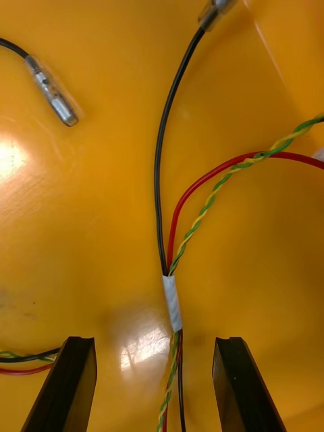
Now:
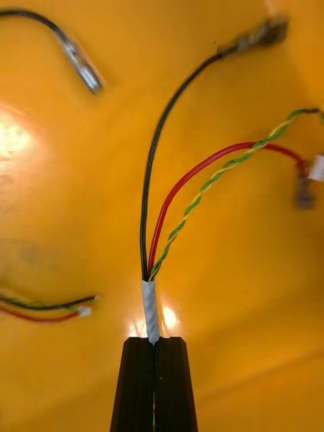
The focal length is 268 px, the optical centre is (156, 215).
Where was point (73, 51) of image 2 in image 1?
[45, 81]
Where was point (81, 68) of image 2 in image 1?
[53, 99]
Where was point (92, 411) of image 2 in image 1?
out of view
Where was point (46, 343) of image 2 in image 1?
[17, 399]
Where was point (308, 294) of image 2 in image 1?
[309, 341]
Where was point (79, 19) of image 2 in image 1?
[53, 47]
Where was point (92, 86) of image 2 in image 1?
[65, 117]
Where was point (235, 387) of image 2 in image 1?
out of view
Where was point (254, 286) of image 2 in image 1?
[250, 333]
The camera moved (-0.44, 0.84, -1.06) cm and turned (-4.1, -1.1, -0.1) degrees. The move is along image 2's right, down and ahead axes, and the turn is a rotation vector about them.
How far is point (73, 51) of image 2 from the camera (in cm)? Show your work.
Match in image 1: (45, 81)
Lens distortion: small
With the camera's turn undone = (45, 81) rotated by (4.1, 1.1, 0.1) degrees = (47, 57)
Shift in x = 47 − 73 = -26 px
Pixels from centre = 47 − 156 = -109 px
Depth = (focal length × move right − pixels from centre × move ahead) ÷ shift = (268 × (-0.44) − (-109) × (-1.06)) ÷ (-26) = (-117.92 − 115.54) ÷ (-26) = -233.46 ÷ (-26) = 9.0 cm
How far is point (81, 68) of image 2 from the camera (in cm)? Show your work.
Match in image 1: (53, 99)
Lens distortion: small
With the camera's turn undone = (53, 99) rotated by (4.1, 1.1, 0.1) degrees = (56, 76)
Shift in x = 56 − 81 = -25 px
Pixels from centre = 56 − 156 = -100 px
Depth = (focal length × move right − pixels from centre × move ahead) ÷ shift = (268 × (-0.44) − (-100) × (-1.06)) ÷ (-25) = (-117.92 − 106) ÷ (-25) = -223.92 ÷ (-25) = 9.0 cm
